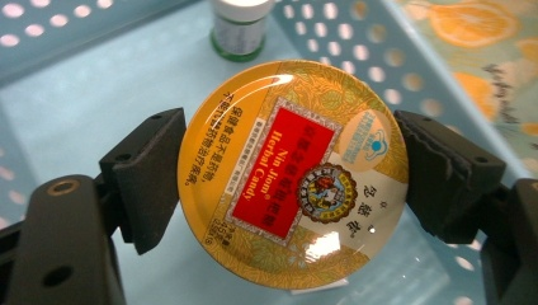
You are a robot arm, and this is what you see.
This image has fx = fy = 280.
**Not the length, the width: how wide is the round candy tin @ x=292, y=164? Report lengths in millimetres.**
Roughly 64 mm.

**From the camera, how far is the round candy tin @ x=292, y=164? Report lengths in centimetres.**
Roughly 7.5 cm from the viewpoint.

